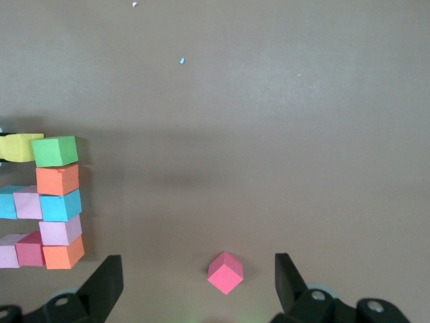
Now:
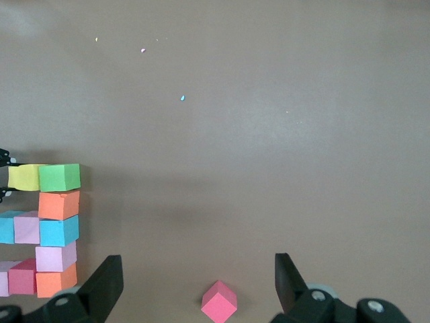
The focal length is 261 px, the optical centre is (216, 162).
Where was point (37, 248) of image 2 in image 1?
[40, 223]
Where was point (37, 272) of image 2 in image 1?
[43, 246]
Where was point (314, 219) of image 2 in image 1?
[324, 191]
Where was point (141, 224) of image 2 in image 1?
[144, 197]
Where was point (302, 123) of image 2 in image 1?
[315, 87]
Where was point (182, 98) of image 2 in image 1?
[181, 61]
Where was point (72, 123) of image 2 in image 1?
[62, 91]
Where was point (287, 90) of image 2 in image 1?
[301, 49]
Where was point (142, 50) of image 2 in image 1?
[134, 3]
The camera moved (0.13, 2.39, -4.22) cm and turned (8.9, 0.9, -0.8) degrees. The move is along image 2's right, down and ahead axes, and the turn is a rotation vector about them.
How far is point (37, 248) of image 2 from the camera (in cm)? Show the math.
Match in image 1: (40, 223)
Lens distortion: small
Without the rotation = (40, 223) rotated by (-8.9, -0.9, 0.8) degrees = (24, 266)
Shift in y = 266 - 248 = 18 px
Pixels from centre = 266 - 162 = 104 px
Depth = (focal length × move down - pixels from centre × move ahead) / shift = (261 × 2.39 - 104 × (-4.22)) / 18 = (623.79 - (-438.88)) / 18 = 1062.67 / 18 = 59.0 cm
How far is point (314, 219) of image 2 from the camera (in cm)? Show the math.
Match in image 1: (324, 191)
Lens distortion: small
Without the rotation = (324, 191) rotated by (-8.9, -0.9, 0.8) degrees = (322, 234)
Shift in y = 234 - 219 = 15 px
Pixels from centre = 234 - 162 = 72 px
Depth = (focal length × move down - pixels from centre × move ahead) / shift = (261 × 2.39 - 72 × (-4.22)) / 15 = (623.79 - (-303.84)) / 15 = 927.63 / 15 = 61.8 cm
